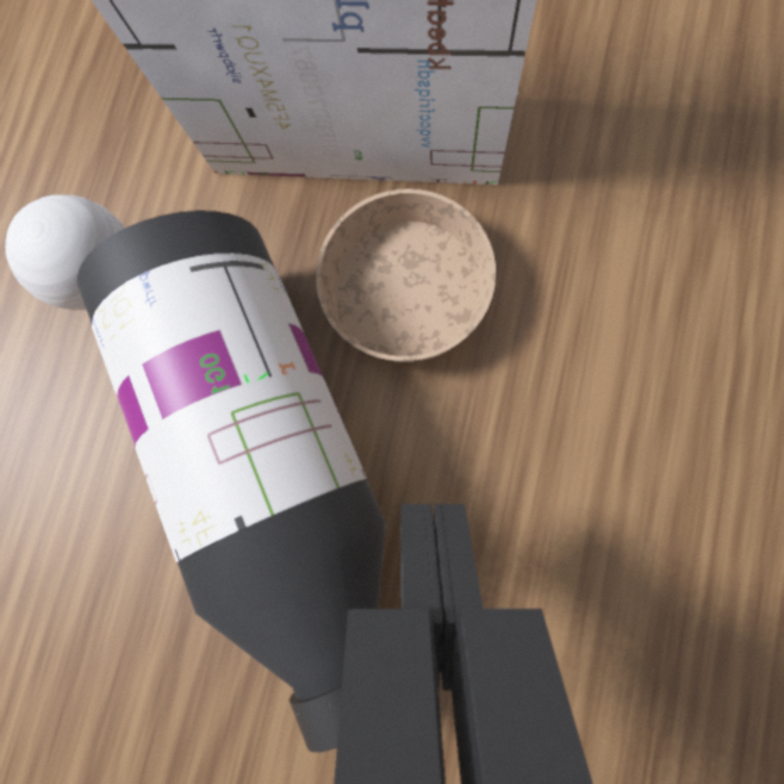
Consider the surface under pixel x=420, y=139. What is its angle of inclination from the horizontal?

90°.

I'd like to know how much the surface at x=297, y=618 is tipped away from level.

30°.

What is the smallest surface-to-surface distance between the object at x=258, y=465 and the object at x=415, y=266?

1.0 centimetres.

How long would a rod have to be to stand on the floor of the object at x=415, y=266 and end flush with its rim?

1.6 centimetres.

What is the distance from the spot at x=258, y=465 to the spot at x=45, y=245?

10.8 centimetres.

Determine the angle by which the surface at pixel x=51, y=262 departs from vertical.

56°.

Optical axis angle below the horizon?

80°.

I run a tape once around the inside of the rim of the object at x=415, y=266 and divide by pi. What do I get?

5.8 centimetres.

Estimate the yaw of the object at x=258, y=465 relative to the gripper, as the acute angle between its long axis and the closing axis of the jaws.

66°.

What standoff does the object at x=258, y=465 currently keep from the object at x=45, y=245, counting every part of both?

0.8 centimetres.

